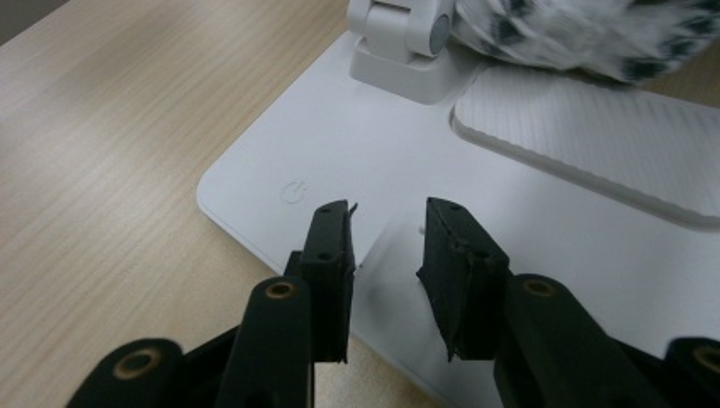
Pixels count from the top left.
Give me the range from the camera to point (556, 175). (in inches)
4.5
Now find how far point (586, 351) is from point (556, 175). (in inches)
3.0
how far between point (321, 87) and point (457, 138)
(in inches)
2.6
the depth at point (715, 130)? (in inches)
4.3
